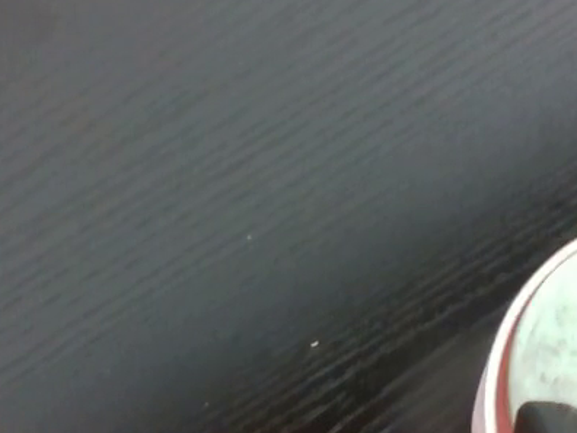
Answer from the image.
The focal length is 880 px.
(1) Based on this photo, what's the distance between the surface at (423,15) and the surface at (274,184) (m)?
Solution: It comes to 0.076 m.
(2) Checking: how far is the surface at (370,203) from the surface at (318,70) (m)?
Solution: Roughly 0.050 m.
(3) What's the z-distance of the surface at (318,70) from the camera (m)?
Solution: About 0.294 m.
